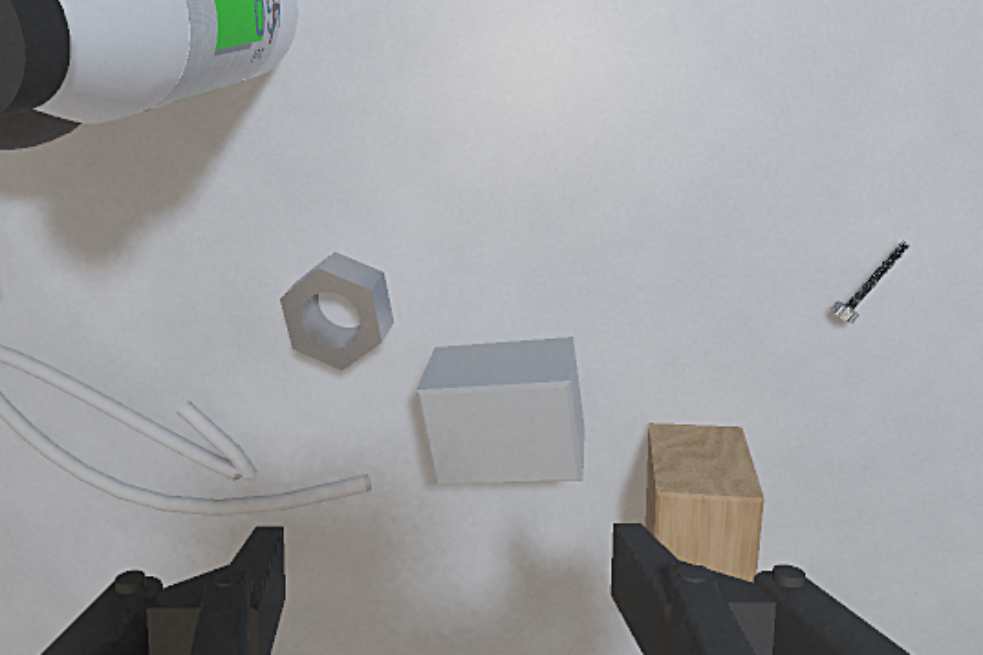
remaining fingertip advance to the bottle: 1.7 cm
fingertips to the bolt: 12.4 cm right, 3.5 cm up, 8.7 cm forward
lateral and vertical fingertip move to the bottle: 7.0 cm left, 10.2 cm up
